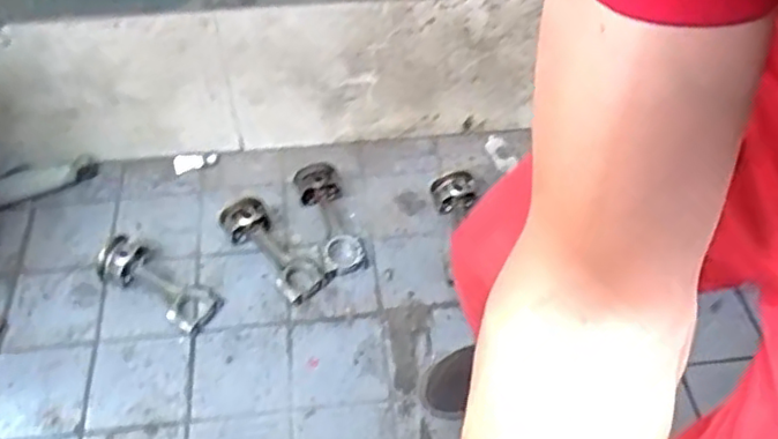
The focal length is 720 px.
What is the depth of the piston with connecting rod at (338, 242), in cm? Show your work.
Opposite edges: (310, 163), (350, 272)
Real span ≈ 20.6 cm
Span in the image = sqrt((350 - 310)^2 + (272 - 163)^2) = 116 px
Distance from the camera = focal length * real span / span in the image = 720 * 20.6 / 116 = 127.9 cm
